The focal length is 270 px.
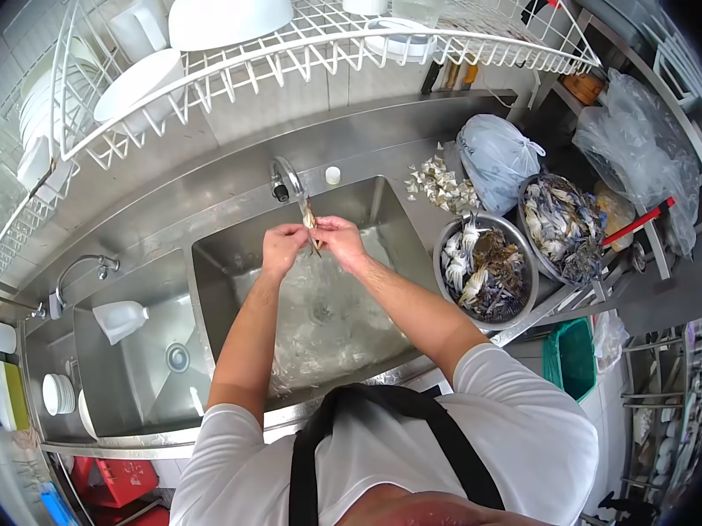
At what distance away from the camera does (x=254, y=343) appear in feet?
1.30

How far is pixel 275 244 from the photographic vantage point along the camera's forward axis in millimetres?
490

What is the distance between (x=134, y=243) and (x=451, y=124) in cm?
115.7

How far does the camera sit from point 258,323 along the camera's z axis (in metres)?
0.42

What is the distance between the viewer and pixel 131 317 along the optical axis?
0.71 m

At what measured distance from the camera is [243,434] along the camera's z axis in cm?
25.3

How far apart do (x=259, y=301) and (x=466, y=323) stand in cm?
33.9

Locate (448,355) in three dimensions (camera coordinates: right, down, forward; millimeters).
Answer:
(141, 132, 354)

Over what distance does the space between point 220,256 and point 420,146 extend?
75.7 centimetres

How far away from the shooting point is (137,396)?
2.392 ft

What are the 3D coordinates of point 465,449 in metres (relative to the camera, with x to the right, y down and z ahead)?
(0.100, 0.160, 0.176)

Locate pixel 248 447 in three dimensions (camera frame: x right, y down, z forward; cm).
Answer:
(-11.2, 20.7, 23.5)

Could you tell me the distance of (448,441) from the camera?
0.20m

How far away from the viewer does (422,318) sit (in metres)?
0.41

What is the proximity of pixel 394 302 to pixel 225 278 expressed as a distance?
67.6cm

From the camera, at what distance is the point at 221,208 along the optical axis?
72.5 centimetres
